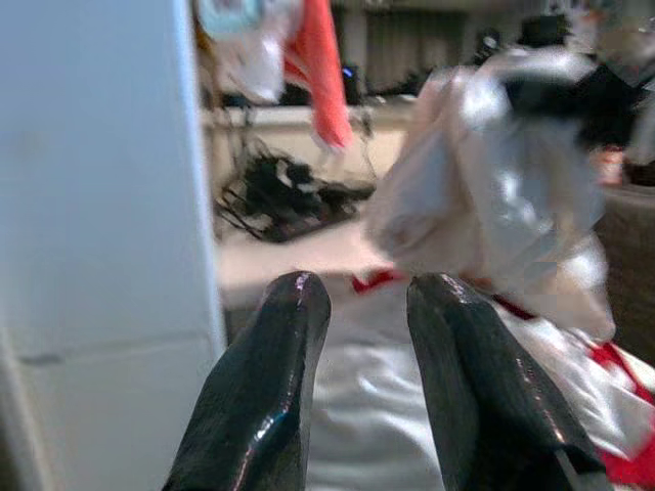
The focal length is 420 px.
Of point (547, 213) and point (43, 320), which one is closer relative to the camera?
point (43, 320)

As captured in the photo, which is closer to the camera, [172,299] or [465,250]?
[172,299]

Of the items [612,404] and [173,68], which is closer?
[173,68]

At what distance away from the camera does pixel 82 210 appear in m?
0.219

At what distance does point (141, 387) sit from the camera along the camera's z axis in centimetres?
26.4

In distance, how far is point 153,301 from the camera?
248 mm

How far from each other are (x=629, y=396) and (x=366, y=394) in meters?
0.208

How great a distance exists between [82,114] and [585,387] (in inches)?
13.97

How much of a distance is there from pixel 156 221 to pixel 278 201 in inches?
26.24

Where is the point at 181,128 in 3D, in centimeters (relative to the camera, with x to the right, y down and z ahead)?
(-8.1, -6.3, 22.4)

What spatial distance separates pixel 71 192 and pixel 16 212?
0.087ft

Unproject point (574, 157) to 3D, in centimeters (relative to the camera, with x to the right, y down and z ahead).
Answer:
(16.9, -6.1, 28.8)

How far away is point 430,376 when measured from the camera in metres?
0.083

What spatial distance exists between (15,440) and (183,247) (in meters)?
0.153

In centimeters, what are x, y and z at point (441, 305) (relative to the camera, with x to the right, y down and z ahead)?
(2.1, 1.2, 7.9)

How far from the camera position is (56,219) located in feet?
0.707

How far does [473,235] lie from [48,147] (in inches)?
10.83

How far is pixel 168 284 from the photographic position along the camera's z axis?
9.76 inches

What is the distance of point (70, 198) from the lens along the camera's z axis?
215 millimetres

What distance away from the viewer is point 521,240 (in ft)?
1.031

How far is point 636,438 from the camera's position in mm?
284
